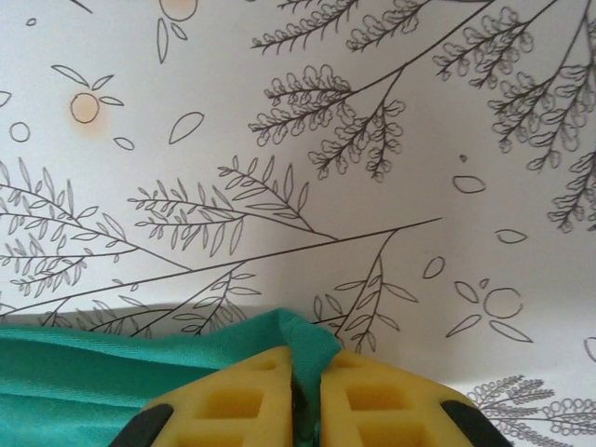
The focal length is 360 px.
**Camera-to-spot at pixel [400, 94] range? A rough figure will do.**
3 inches

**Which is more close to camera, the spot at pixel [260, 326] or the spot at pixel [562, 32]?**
the spot at pixel [562, 32]

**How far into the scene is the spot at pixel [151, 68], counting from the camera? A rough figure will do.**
4 inches

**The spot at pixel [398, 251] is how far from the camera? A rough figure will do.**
3 inches

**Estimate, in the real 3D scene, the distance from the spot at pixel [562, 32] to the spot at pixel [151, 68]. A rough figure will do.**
4 inches

